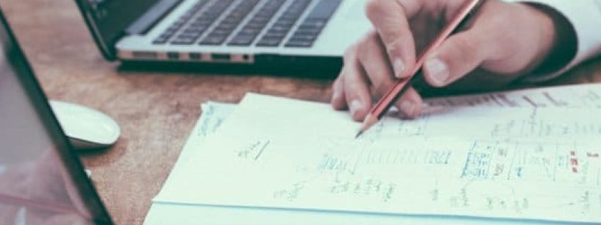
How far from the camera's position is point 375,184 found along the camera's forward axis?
0.57m

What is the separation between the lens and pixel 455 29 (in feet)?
2.34

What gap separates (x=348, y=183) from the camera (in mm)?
570

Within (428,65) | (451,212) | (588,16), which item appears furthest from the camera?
(588,16)

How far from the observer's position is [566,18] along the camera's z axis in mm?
787

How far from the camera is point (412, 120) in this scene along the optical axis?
678 mm

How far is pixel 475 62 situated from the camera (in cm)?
70

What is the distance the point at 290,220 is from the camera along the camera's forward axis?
53 centimetres

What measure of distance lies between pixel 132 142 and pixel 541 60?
0.36 m

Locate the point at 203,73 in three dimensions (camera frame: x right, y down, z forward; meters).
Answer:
(-0.09, -0.04, 0.83)

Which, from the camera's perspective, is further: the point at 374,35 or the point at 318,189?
the point at 374,35

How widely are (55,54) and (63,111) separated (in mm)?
224

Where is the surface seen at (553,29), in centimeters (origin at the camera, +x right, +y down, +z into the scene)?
(23, -8, 79)

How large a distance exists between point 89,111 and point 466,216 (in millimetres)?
326

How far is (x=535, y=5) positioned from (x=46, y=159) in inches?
20.5

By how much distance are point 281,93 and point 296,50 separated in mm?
56

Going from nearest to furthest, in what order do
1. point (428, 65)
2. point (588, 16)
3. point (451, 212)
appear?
point (451, 212), point (428, 65), point (588, 16)

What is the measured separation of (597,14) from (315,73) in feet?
0.91

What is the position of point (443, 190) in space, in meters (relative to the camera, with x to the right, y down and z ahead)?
(0.09, 0.05, 0.55)

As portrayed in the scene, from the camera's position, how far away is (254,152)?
62 cm

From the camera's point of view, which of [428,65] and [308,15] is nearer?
[428,65]

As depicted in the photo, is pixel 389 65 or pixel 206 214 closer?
pixel 206 214

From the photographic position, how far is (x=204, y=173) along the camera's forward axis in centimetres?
59
